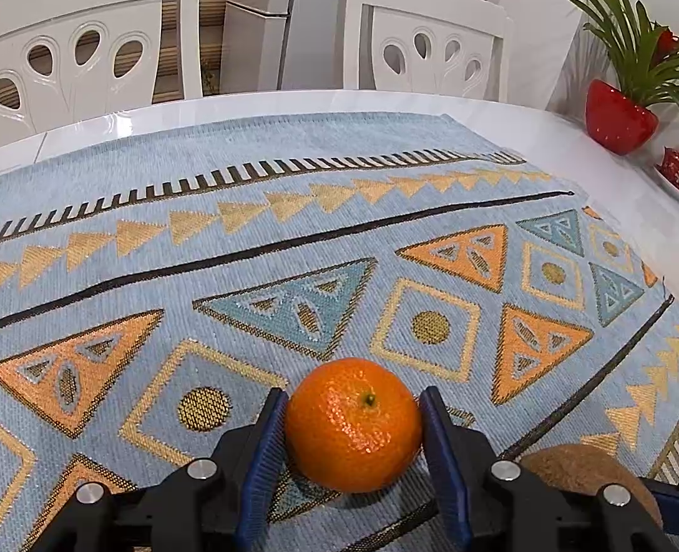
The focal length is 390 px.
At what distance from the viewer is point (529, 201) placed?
0.864 ft

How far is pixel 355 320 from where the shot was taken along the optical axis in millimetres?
160

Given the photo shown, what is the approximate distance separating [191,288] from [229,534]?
0.363 feet

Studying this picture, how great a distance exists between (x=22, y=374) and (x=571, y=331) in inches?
10.22

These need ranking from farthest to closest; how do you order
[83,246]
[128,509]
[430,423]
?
[83,246]
[430,423]
[128,509]

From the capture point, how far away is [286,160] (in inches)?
9.73

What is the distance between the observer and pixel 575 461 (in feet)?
0.289

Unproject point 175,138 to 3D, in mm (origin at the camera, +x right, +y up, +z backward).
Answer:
(-127, 107, -266)

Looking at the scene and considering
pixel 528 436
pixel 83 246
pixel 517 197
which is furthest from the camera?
pixel 517 197

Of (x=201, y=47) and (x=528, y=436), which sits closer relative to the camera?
(x=528, y=436)

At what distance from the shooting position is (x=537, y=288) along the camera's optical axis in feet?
0.645

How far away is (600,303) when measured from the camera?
0.655 feet

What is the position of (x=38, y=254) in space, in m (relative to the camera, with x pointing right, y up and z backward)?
(-0.148, 0.014, -0.147)

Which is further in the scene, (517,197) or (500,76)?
(500,76)

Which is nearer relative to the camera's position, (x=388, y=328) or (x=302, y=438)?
(x=302, y=438)

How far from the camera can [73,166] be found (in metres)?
0.225

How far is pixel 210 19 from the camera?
1.187 metres

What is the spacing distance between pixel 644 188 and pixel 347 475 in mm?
656

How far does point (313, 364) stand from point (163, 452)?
64 millimetres

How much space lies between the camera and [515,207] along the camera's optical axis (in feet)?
0.825

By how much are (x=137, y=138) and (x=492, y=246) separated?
0.887 ft

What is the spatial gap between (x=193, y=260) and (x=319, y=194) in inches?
3.23

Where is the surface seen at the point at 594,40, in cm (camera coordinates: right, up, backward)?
(50.2, 48.6, -53.9)
